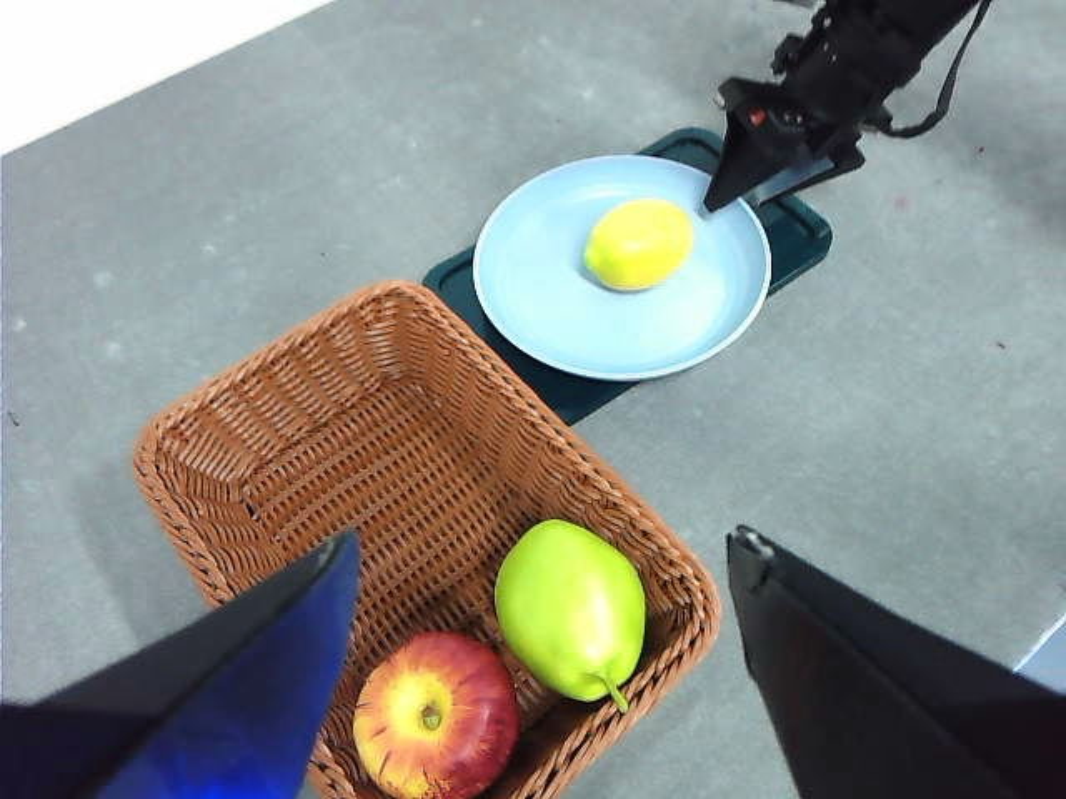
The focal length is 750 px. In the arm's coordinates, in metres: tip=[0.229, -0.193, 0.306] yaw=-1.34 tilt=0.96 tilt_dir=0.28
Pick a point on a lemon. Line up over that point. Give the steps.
Lemon: at (642, 240)
Spot straight below the gripper: (587, 774)
Offset right in the picture ≈ 0.046 m
Offset up in the picture ≈ 0.312 m
Picture right, in the arm's axes = (cos(yaw), sin(yaw)) = (cos(-1.34), sin(-1.34)) = (0.229, -0.973)
Picture up, in the arm's axes = (-sin(yaw), cos(yaw)) = (0.973, 0.229)
Move = offset right × picture right + offset up × picture up = 0.046 × (0.229, -0.973) + 0.312 × (0.973, 0.229) = (0.314, 0.027) m
Target = tip + move = (0.229, -0.193) + (0.314, 0.027) = (0.543, -0.166) m
Distance to move = √(0.314² + 0.027²) = 0.315 m
Already lined up (within 0.02 m)? 0.315 ≥ 0.02, so no
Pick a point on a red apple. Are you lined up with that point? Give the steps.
Red apple: at (435, 724)
Spot straight below the gripper: (587, 774)
Offset right in the picture ≈ -0.064 m
Offset up in the picture ≈ 0.016 m
Picture right, in the arm's axes = (cos(yaw), sin(yaw)) = (cos(-1.34), sin(-1.34)) = (0.229, -0.973)
Picture up, in the arm's axes = (-sin(yaw), cos(yaw)) = (0.973, 0.229)
Move = offset right × picture right + offset up × picture up = -0.064 × (0.229, -0.973) + 0.016 × (0.973, 0.229) = (0.001, 0.066) m
Target = tip + move = (0.229, -0.193) + (0.001, 0.066) = (0.230, -0.127) m
Distance to move = √(0.001² + 0.066²) = 0.066 m
Lined up (within 0.02 m)? 0.066 ≥ 0.02, so no
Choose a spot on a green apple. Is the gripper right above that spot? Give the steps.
Green apple: at (568, 590)
Spot straight below the gripper: (587, 774)
Offset right in the picture ≈ -0.006 m
Offset up in the picture ≈ 0.071 m
Picture right, in the arm's axes = (cos(yaw), sin(yaw)) = (cos(-1.34), sin(-1.34)) = (0.229, -0.973)
Picture up, in the arm's axes = (-sin(yaw), cos(yaw)) = (0.973, 0.229)
Move = offset right × picture right + offset up × picture up = -0.006 × (0.229, -0.973) + 0.071 × (0.973, 0.229) = (0.068, 0.022) m
Target = tip + move = (0.229, -0.193) + (0.068, 0.022) = (0.297, -0.171) m
Distance to move = √(0.068² + 0.022²) = 0.071 m
Lined up (within 0.02 m)? 0.071 ≥ 0.02, so no
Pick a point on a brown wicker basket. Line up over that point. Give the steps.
Brown wicker basket: at (378, 420)
Spot straight below the gripper: (587, 774)
Offset right in the picture ≈ -0.128 m
Offset up in the picture ≈ 0.212 m
Picture right, in the arm's axes = (cos(yaw), sin(yaw)) = (cos(-1.34), sin(-1.34)) = (0.229, -0.973)
Picture up, in the arm's axes = (-sin(yaw), cos(yaw)) = (0.973, 0.229)
Move = offset right × picture right + offset up × picture up = -0.128 × (0.229, -0.973) + 0.212 × (0.973, 0.229) = (0.177, 0.173) m
Target = tip + move = (0.229, -0.193) + (0.177, 0.173) = (0.406, -0.020) m
Distance to move = √(0.177² + 0.173²) = 0.248 m
Already lined up (within 0.02 m)? 0.248 ≥ 0.02, so no
